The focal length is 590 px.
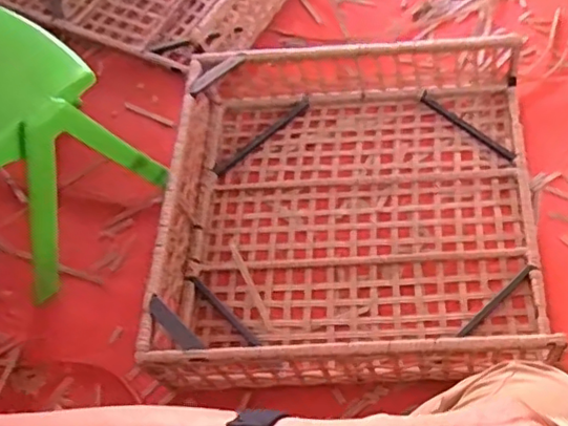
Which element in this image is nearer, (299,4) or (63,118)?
(63,118)

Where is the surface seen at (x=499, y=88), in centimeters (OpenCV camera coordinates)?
(43.6, -24.9, 117.2)

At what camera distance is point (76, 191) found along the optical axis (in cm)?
122.9

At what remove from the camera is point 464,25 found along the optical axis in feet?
4.286

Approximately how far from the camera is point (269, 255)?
3.524 ft

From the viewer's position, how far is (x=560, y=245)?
967 millimetres

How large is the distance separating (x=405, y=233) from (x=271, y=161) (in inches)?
11.87

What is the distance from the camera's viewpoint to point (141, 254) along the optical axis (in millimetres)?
1121

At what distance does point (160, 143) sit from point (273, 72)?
29.0 cm

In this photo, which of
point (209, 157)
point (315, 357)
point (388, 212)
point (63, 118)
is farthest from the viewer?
point (209, 157)

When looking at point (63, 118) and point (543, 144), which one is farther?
point (543, 144)

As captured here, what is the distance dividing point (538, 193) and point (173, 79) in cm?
78.7

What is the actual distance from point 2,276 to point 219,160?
41.9 cm

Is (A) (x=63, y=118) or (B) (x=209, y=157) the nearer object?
(A) (x=63, y=118)

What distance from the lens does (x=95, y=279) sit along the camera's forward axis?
1131 millimetres

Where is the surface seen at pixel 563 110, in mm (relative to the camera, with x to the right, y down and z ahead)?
(558, -206, 1131)

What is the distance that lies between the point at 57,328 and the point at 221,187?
38.0cm

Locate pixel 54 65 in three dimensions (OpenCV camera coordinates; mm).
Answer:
(-314, -201, 984)

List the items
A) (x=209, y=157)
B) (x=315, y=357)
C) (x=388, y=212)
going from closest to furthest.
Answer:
1. (x=315, y=357)
2. (x=388, y=212)
3. (x=209, y=157)

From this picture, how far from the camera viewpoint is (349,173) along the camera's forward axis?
1.148 m

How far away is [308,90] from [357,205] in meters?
0.272

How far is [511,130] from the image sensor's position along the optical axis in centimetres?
112.4

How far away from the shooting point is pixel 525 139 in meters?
1.102
